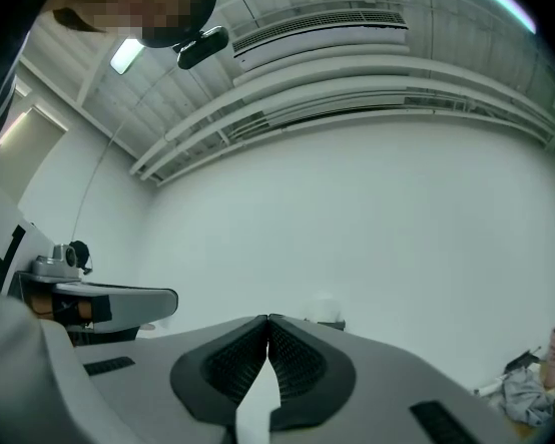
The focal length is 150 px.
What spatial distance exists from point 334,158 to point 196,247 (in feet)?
3.94

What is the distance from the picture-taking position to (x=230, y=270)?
0.87 m

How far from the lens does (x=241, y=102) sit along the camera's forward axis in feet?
4.04

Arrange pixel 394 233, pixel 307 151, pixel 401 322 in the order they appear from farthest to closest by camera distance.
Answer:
pixel 307 151
pixel 394 233
pixel 401 322

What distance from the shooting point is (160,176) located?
1846 millimetres

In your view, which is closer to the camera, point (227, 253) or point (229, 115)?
point (227, 253)

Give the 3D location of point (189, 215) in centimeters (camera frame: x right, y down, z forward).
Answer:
(-80.6, -6.6, 127.3)

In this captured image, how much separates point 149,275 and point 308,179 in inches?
65.48

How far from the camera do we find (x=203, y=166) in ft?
5.25

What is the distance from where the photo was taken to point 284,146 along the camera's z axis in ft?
4.10

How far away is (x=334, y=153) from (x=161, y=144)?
5.527ft

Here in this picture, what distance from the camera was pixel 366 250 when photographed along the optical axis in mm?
670

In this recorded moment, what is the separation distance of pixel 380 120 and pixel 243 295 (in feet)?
5.58

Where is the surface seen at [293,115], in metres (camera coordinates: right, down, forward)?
(0.145, -0.951, 1.220)

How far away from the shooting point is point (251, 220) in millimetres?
985

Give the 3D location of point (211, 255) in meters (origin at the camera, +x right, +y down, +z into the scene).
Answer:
(-0.454, 0.225, 0.975)

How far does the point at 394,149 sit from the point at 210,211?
4.823 feet

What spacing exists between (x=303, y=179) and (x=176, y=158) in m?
1.93

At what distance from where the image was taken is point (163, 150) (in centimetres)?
158.9

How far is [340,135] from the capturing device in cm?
110.2

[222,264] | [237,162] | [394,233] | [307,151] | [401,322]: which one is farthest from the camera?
[237,162]

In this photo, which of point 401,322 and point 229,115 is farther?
point 229,115

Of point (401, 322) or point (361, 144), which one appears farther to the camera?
point (361, 144)
